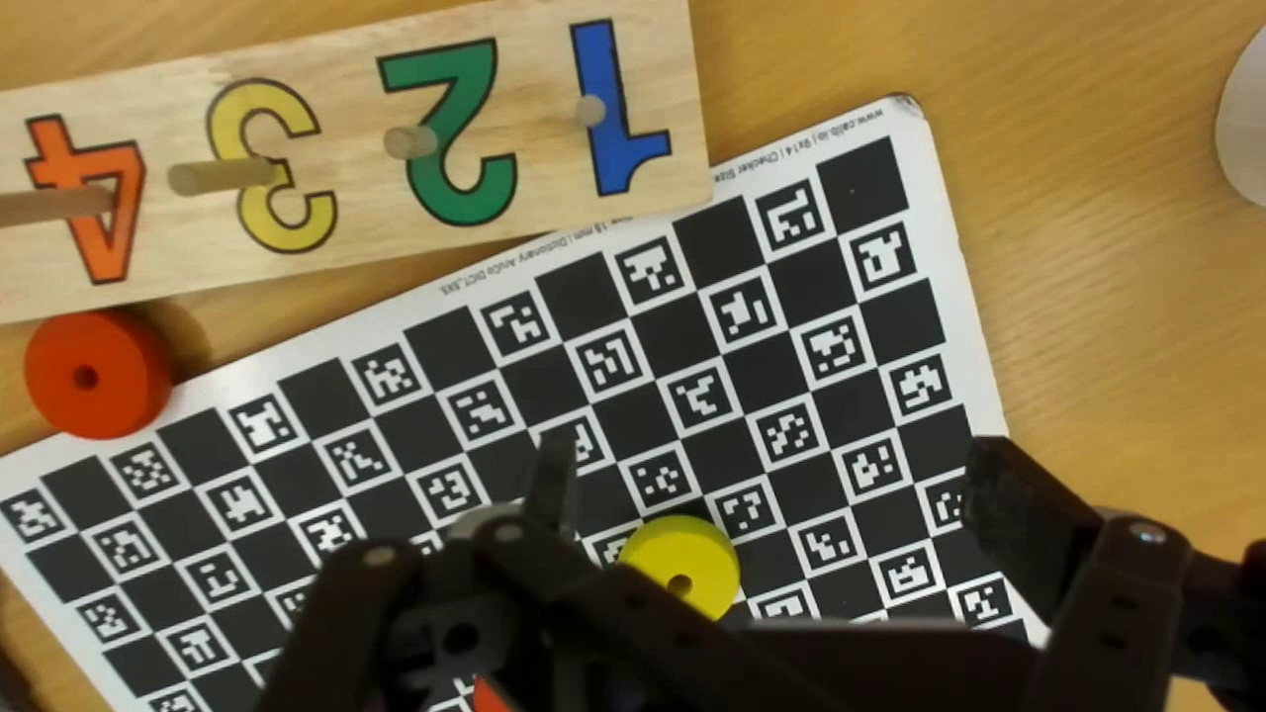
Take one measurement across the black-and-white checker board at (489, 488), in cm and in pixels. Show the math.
Actual size ≈ 29.8 cm
Edges: (34, 605), (988, 361)
Apparent size = sqrt((988 - 34)^2 + (605 - 361)^2) = 985 px
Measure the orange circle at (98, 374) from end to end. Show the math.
Actual size ≈ 3.8 cm
Edges: (26, 383), (169, 367)
Apparent size = sqrt((169 - 26)^2 + (383 - 367)^2) = 144 px
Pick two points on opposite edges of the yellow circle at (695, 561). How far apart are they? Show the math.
Actual size ≈ 3.4 cm
Edges: (641, 527), (737, 588)
Apparent size = sqrt((737 - 641)^2 + (588 - 527)^2) = 114 px
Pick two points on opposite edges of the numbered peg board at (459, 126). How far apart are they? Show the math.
Actual size ≈ 14.4 cm
Edges: (107, 186), (697, 86)
Apparent size = sqrt((697 - 107)^2 + (186 - 86)^2) = 598 px
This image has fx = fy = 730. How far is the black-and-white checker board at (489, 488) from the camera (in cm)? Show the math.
Distance from the camera = focal length * actual size / apparent size = 730 * 29.8 / 985 = 22.1 cm
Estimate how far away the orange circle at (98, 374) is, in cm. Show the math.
Distance from the camera = focal length * actual size / apparent size = 730 * 3.8 / 144 = 19.3 cm
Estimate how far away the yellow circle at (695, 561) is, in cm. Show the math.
Distance from the camera = focal length * actual size / apparent size = 730 * 3.4 / 114 = 21.8 cm
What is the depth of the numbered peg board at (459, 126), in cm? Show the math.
Distance from the camera = focal length * actual size / apparent size = 730 * 14.4 / 598 = 17.6 cm
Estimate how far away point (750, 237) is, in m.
0.193
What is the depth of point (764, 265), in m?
0.196
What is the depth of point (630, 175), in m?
0.177
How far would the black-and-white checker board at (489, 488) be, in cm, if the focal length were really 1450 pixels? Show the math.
Distance from the camera = focal length * actual size / apparent size = 1450 * 29.8 / 985 = 43.9 cm
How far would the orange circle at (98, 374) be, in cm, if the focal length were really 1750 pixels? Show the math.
Distance from the camera = focal length * actual size / apparent size = 1750 * 3.8 / 144 = 46.2 cm
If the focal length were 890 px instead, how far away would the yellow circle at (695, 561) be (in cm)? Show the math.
Distance from the camera = focal length * actual size / apparent size = 890 * 3.4 / 114 = 26.5 cm
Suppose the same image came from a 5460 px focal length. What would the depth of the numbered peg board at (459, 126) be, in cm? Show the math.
Distance from the camera = focal length * actual size / apparent size = 5460 * 14.4 / 598 = 131.5 cm
